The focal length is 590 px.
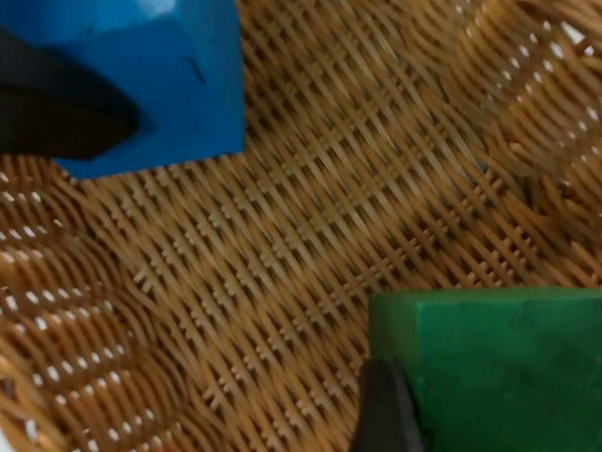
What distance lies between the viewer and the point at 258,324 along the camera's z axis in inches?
8.00

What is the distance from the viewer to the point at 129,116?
131 millimetres

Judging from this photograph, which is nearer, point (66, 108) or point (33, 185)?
point (66, 108)

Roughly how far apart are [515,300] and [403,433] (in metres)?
0.031

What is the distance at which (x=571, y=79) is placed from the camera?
16.4 cm

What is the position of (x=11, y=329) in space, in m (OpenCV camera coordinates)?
(-0.080, 0.029, 0.164)

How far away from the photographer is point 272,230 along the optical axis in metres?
0.208

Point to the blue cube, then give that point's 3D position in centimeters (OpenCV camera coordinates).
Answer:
(157, 81), at (-3.1, -3.1, 12.7)

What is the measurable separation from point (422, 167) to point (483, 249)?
35mm

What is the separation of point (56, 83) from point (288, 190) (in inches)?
4.26

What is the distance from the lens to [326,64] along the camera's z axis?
21.5cm

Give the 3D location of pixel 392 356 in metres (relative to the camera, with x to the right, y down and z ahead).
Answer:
(0.019, 0.028, 0.123)

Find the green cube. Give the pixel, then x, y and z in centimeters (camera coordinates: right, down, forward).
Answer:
(494, 372), at (3.2, 2.4, 9.8)

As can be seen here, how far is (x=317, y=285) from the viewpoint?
0.202 m

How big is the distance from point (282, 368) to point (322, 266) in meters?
0.037

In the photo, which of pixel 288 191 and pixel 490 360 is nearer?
pixel 490 360

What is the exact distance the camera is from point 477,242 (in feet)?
0.641

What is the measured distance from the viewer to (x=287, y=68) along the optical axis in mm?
217

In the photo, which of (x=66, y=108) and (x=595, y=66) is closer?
(x=66, y=108)
